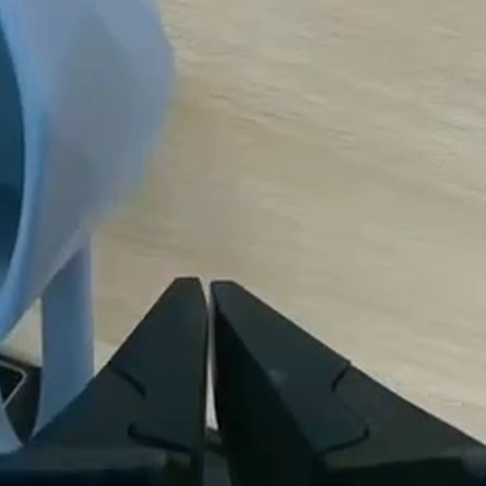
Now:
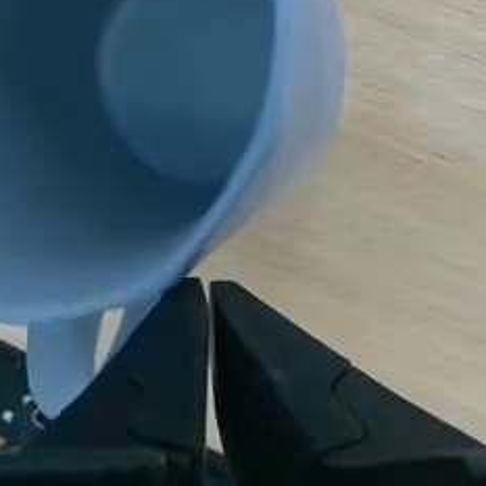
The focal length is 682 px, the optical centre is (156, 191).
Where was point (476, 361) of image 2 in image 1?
[322, 318]
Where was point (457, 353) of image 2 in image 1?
[304, 312]
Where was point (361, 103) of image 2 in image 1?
[188, 70]
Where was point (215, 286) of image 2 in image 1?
on the gripper
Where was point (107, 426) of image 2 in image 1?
on the gripper
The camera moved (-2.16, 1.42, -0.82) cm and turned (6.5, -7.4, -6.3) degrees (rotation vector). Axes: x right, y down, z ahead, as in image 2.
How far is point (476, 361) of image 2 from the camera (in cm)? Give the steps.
Match in image 1: (322, 318)
Lens distortion: small
Without the rotation = (322, 318) rotated by (-6.5, 7.4, 6.3) degrees = (405, 431)
Shift in x = 405 - 476 = -71 px
Pixels from centre = 405 - 156 = 249 px
Depth = (focal length × move right - pixels from centre × move ahead) / shift = (682 × (-2.16) - 249 × (-0.82)) / (-71) = (-1473.12 - (-204.18)) / (-71) = -1268.94 / (-71) = 17.9 cm
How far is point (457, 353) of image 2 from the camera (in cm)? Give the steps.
Match in image 1: (304, 312)
Lens distortion: small
Without the rotation = (304, 312) rotated by (-6.5, 7.4, 6.3) degrees = (385, 422)
Shift in x = 385 - 457 = -72 px
Pixels from centre = 385 - 156 = 229 px
Depth = (focal length × move right - pixels from centre × move ahead) / shift = (682 × (-2.16) - 229 × (-0.82)) / (-72) = (-1473.12 - (-187.78)) / (-72) = -1285.34 / (-72) = 17.9 cm
